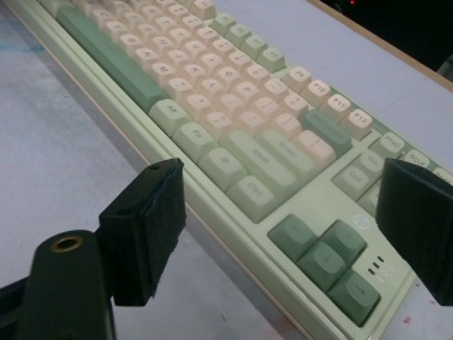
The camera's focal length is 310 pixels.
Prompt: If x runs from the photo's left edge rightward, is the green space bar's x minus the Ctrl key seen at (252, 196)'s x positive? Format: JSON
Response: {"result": "no"}

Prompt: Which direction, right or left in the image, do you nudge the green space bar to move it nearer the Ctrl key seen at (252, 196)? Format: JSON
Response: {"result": "right"}

